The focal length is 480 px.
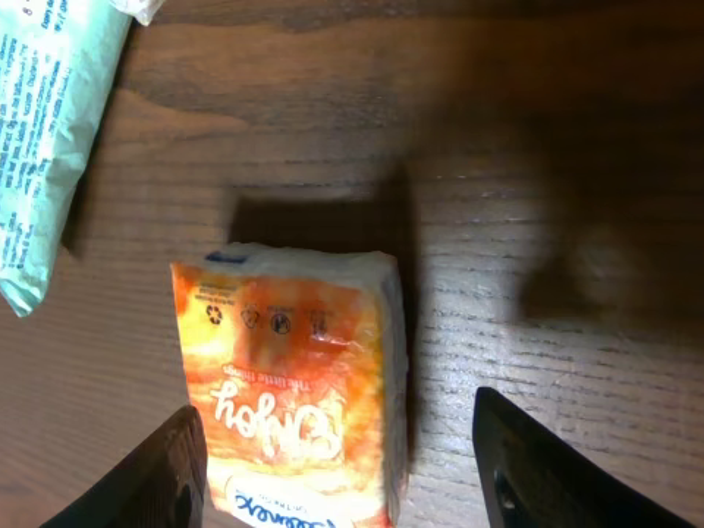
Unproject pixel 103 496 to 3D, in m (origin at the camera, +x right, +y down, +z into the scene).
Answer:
(-0.033, 0.031, 0.061)

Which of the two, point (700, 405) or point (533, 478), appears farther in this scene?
point (700, 405)

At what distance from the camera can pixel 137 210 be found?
13.9 centimetres

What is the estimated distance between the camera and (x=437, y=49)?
94 millimetres

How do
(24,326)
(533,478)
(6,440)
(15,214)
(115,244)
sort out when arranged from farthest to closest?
(6,440) > (24,326) > (115,244) > (15,214) > (533,478)

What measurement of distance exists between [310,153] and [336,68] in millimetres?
20

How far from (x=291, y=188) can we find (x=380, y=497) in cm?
7.5

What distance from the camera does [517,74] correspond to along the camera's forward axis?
0.298ft

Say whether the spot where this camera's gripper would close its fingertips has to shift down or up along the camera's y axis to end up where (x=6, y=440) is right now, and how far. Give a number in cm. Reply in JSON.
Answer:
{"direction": "down", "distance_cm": 5.6}

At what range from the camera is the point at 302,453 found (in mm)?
105

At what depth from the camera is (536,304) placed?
10.6cm

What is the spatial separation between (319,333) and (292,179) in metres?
0.041

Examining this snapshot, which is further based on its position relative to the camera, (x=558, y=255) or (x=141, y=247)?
(x=141, y=247)

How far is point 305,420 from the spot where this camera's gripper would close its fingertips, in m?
0.009

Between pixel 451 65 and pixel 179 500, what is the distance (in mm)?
95

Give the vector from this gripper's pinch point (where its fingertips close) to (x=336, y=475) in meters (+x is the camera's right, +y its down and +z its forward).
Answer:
(0.003, 0.013, 0.011)

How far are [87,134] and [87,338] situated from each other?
8.3 cm

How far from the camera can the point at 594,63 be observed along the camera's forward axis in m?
0.086

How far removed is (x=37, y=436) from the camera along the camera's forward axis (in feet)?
0.707

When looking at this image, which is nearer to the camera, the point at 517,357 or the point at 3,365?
the point at 517,357

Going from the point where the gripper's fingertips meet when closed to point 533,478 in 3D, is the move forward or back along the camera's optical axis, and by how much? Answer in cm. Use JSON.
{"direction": "back", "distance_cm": 2.4}

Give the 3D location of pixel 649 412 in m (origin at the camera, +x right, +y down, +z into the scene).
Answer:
(0.064, 0.032, 0.106)

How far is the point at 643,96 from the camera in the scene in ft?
0.281

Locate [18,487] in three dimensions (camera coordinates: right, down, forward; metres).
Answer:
(-0.181, 0.121, 0.245)

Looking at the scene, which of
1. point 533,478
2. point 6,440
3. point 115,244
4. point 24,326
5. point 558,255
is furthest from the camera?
point 6,440

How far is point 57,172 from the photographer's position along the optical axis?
124mm
